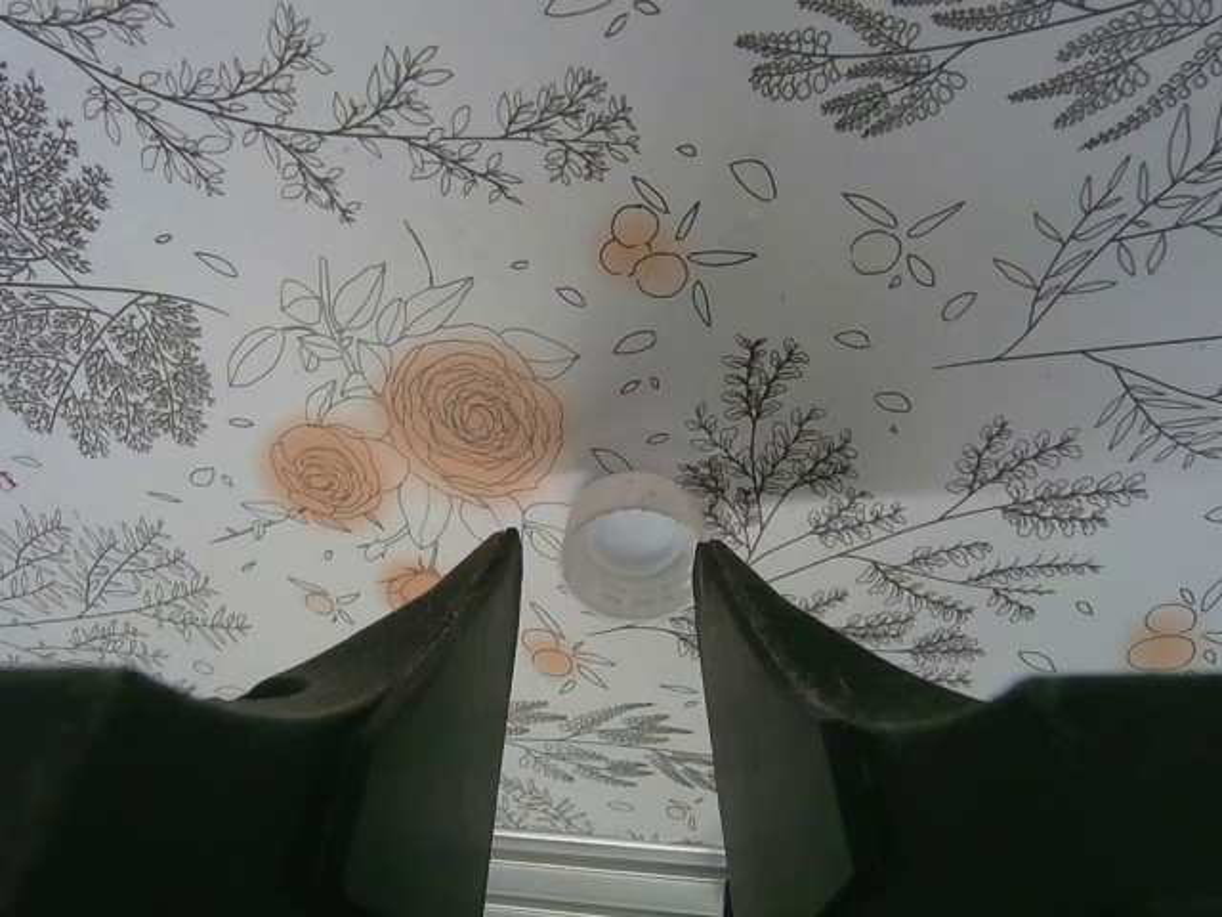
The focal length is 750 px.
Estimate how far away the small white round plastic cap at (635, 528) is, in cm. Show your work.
Real span ≈ 3.0 cm
Endpoints: (617, 615), (648, 473)
Span in pixels = √((648 - 617)² + (615 - 473)²) = 145 px
Distance = focal length · real span / span in pixels = 750 · 3.0 / 145 = 15.5 cm
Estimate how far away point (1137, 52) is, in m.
0.11
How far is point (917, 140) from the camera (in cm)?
11.7
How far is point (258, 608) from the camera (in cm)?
20.4
